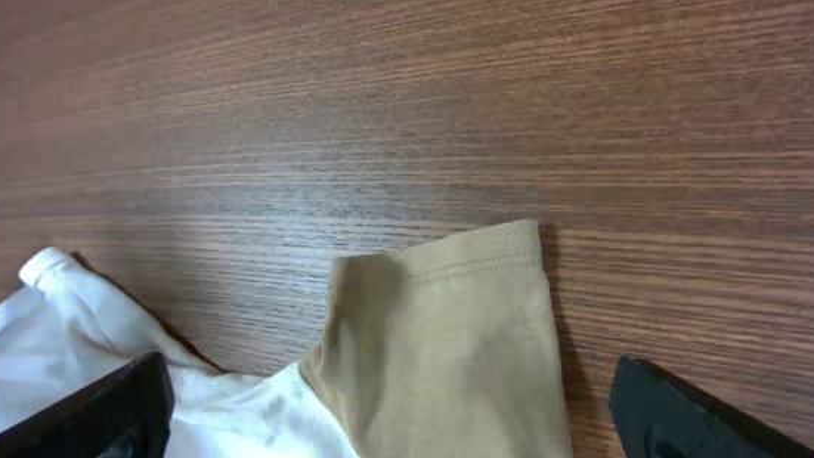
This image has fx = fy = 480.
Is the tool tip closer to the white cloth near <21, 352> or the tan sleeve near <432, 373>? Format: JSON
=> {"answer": "tan sleeve"}
